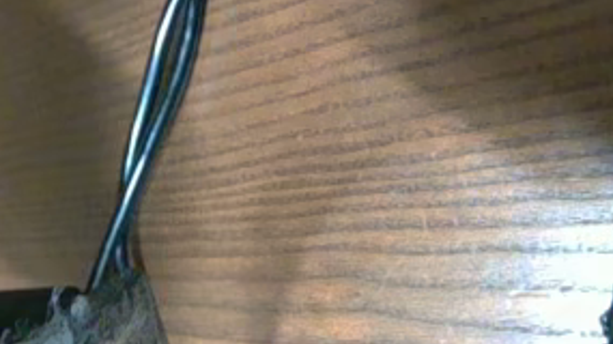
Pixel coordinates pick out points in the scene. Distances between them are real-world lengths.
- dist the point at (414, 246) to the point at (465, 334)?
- Roughly 0.020 m in a straight line.
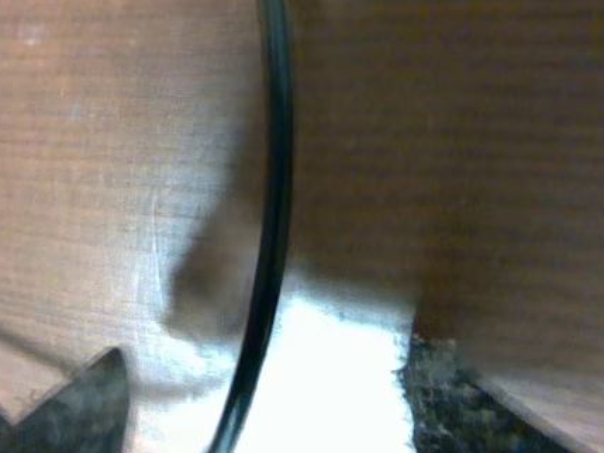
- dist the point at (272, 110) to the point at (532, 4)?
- Roughly 0.047 m in a straight line.
